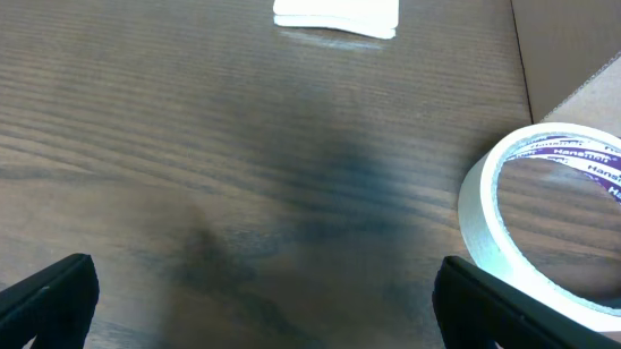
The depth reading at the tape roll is 18 centimetres.
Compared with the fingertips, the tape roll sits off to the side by 15 centimetres to the right.
